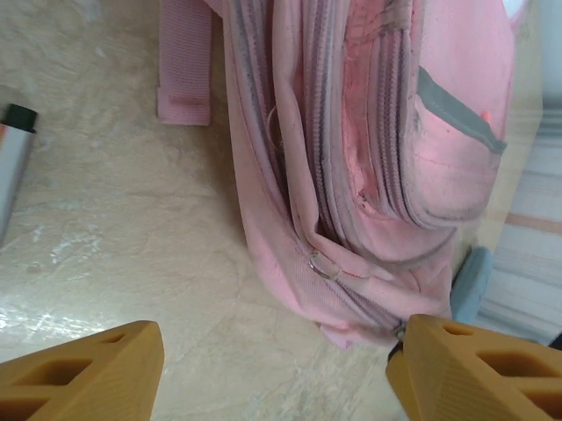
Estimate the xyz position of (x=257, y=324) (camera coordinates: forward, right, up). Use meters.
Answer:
(0.226, -0.013, -0.075)

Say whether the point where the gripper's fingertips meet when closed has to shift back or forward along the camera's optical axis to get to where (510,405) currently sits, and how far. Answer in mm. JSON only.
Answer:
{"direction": "back", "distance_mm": 39}

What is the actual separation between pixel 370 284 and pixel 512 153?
620 millimetres

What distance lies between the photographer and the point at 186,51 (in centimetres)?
15.3

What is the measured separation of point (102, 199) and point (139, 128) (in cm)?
3.4

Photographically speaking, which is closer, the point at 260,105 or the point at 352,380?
the point at 260,105

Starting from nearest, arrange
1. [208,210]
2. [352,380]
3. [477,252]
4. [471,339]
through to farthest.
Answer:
1. [471,339]
2. [208,210]
3. [352,380]
4. [477,252]

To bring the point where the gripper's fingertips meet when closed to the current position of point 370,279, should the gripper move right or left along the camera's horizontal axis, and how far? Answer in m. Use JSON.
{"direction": "right", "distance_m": 0.037}

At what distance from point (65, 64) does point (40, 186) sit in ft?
0.149

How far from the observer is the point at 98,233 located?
145 mm

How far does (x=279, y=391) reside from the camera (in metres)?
0.260

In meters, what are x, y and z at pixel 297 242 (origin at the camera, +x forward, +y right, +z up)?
(0.143, 0.008, -0.013)

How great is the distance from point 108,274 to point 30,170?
0.174ft

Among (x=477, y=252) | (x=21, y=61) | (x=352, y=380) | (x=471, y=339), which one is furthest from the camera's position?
(x=477, y=252)

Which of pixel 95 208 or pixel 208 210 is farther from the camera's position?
pixel 208 210

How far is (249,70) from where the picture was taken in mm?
125

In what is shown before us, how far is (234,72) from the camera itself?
12.7 centimetres

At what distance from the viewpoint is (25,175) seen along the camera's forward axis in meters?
0.123

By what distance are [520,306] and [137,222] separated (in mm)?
791

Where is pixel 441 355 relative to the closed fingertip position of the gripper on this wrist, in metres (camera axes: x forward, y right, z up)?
(-0.018, 0.034, 0.002)

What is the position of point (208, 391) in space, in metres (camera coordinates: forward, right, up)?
(0.209, -0.042, -0.111)

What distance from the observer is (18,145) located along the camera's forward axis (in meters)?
0.115

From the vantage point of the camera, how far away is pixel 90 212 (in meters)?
0.141

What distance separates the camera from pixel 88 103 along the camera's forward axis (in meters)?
0.131

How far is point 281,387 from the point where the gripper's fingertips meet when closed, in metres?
0.194

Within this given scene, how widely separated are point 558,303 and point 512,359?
2.544ft

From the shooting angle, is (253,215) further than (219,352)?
No
